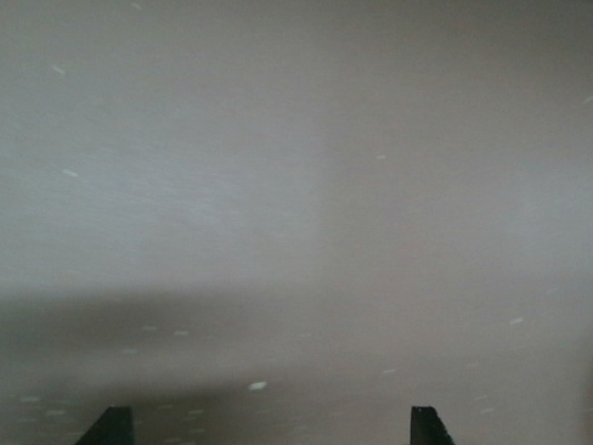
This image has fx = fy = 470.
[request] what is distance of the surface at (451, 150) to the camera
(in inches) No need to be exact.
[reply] approx. 14 inches
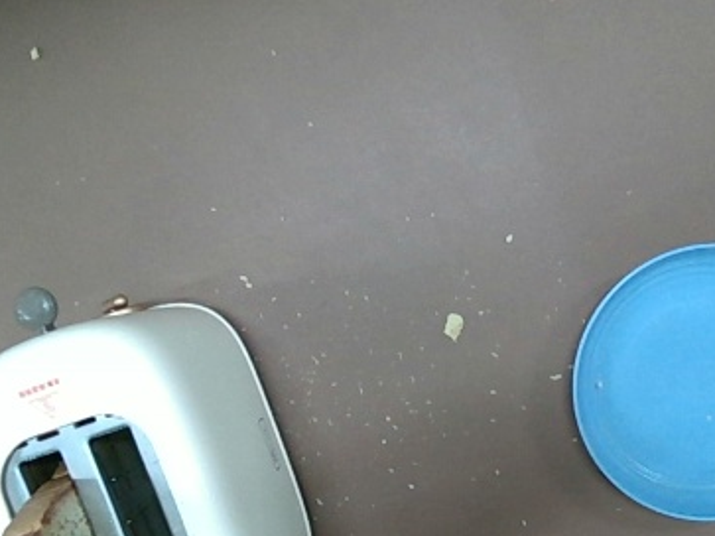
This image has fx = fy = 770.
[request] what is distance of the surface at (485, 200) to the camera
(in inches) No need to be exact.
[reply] approx. 22 inches
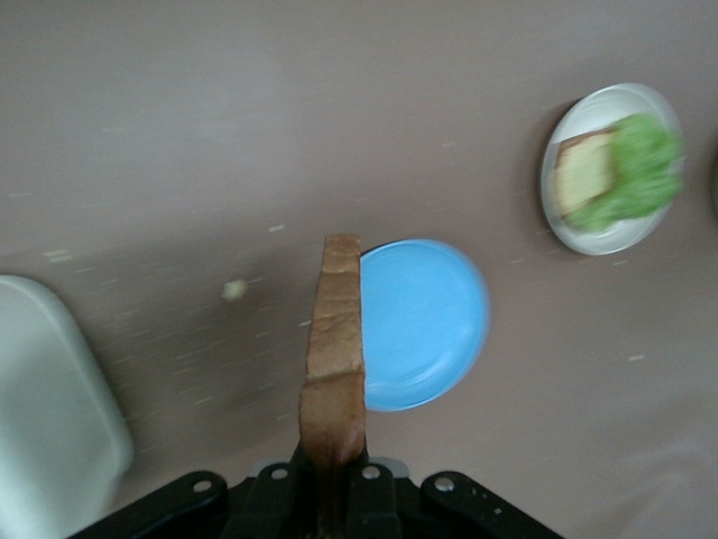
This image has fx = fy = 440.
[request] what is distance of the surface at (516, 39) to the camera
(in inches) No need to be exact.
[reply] approx. 19 inches
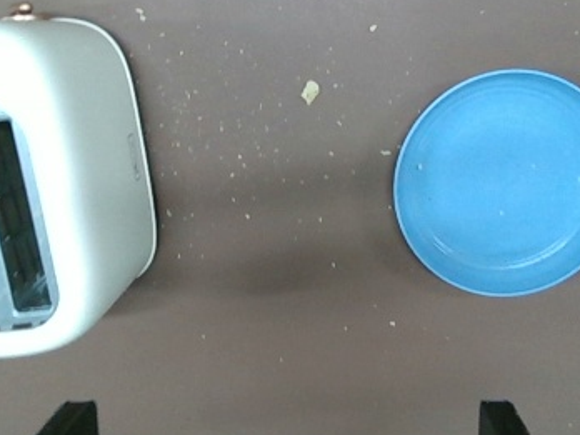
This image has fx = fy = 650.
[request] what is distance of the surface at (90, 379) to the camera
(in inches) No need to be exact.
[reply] approx. 25 inches
